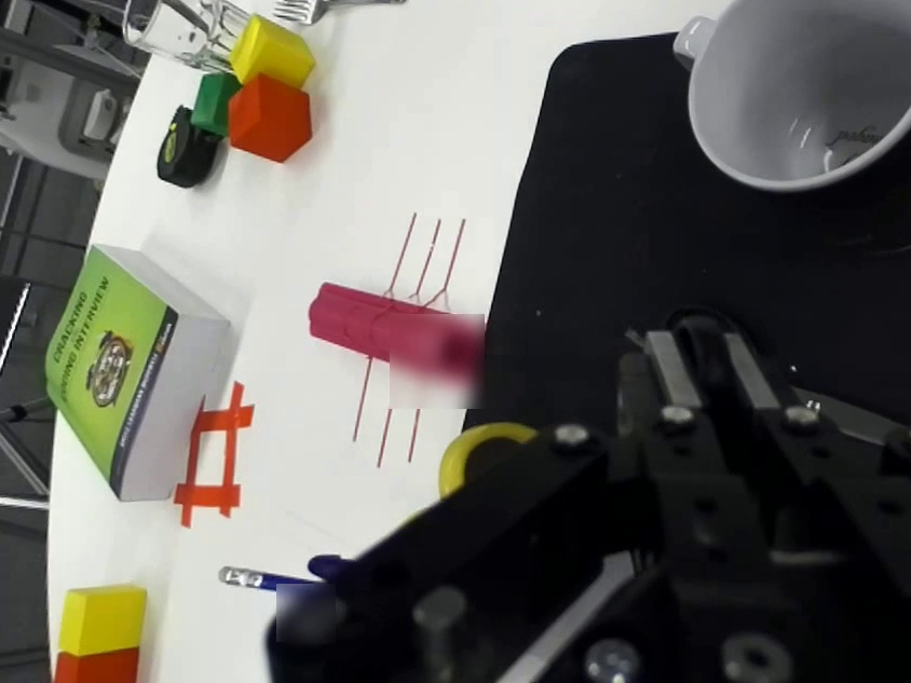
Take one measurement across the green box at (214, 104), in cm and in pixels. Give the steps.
True size ≈ 5.5 cm
Edge pixels: (207, 131), (223, 72)
Apparent size = √((223 − 207)² + (131 − 72)²) = 61 px
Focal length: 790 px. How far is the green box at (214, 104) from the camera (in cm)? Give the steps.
Depth = focal length × true size / apparent size = 790 × 5.5 / 61 = 71.2 cm
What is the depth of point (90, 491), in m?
0.81
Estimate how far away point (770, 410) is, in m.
0.14
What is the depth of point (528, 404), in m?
0.45
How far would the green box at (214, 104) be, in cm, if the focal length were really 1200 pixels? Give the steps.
Depth = focal length × true size / apparent size = 1200 × 5.5 / 61 = 108.2 cm
